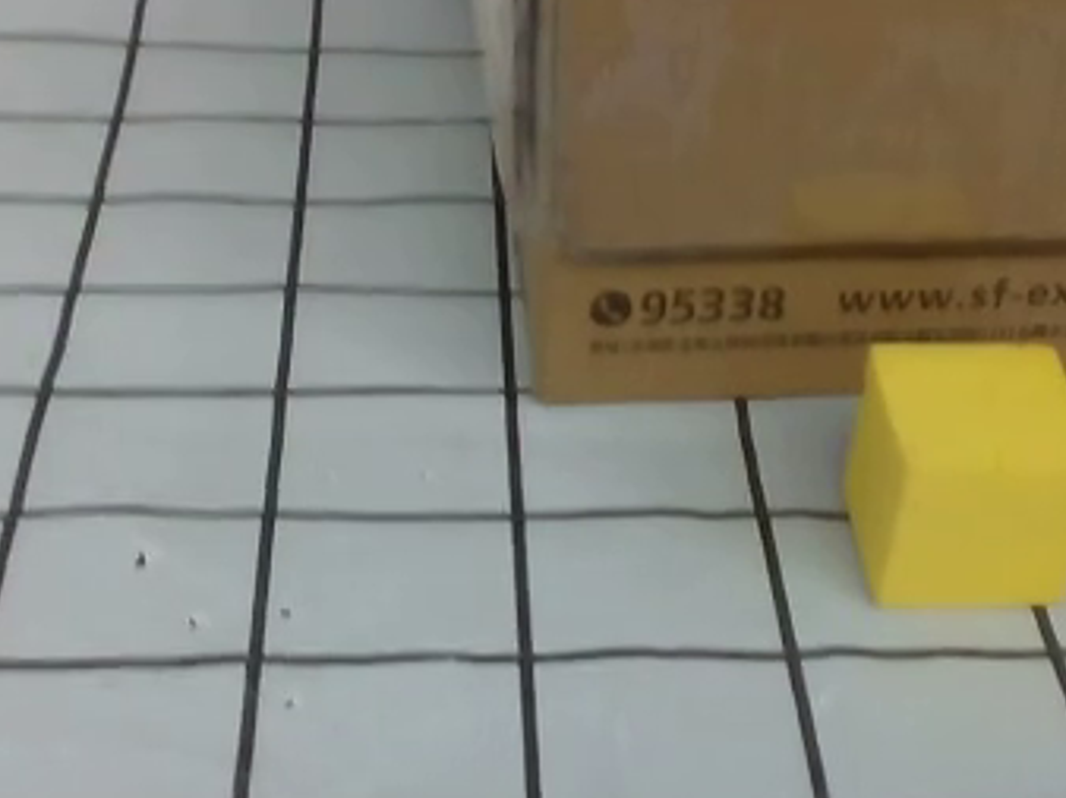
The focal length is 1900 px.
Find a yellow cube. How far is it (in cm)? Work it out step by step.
Position in the image: (976, 474)
Endpoints: (972, 345), (972, 607)
Apparent span = 607 - 345 = 262 px
Physical span ≈ 5.1 cm
Depth = focal length × physical span / apparent span = 1900 × 5.1 / 262 = 37.0 cm
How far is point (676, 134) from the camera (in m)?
0.369
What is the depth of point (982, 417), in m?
0.358
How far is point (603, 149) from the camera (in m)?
0.370
